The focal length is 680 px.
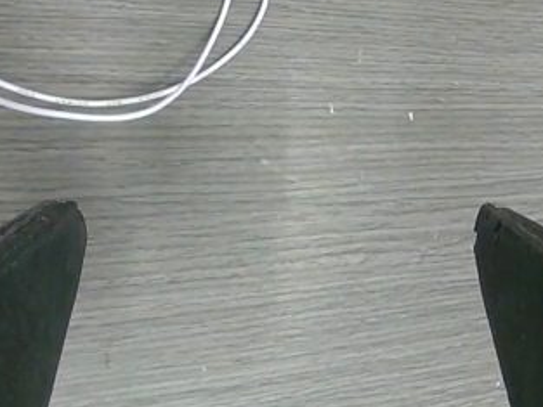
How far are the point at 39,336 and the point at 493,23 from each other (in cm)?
21.6

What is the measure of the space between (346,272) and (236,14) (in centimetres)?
10.3

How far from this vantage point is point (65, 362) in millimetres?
225

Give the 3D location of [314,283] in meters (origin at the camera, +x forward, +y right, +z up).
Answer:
(0.254, 0.016, -0.029)

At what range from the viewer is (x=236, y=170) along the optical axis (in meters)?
0.237

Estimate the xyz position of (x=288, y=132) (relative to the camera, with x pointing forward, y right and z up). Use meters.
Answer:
(0.242, 0.006, 0.026)

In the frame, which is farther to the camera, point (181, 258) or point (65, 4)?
point (181, 258)

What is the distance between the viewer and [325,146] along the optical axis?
24.8 cm

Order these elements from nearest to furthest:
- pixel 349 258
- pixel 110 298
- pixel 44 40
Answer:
pixel 44 40 < pixel 110 298 < pixel 349 258

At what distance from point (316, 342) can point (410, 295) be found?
43 mm

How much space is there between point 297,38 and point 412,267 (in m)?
0.101

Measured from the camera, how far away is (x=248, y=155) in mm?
237

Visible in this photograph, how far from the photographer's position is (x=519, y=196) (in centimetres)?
28.5

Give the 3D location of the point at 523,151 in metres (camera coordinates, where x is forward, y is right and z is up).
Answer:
(0.283, 0.106, 0.022)

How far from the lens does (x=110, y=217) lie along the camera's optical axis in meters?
0.223

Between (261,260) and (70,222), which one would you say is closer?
(70,222)

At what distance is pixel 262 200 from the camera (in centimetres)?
24.2

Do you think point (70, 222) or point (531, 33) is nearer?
point (70, 222)

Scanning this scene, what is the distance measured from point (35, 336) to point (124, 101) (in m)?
0.107

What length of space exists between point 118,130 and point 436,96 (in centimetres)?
12.3

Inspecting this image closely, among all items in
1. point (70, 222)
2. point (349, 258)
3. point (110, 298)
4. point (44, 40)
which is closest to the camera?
point (70, 222)

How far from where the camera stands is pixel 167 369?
0.238 meters

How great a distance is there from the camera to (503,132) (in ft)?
0.911
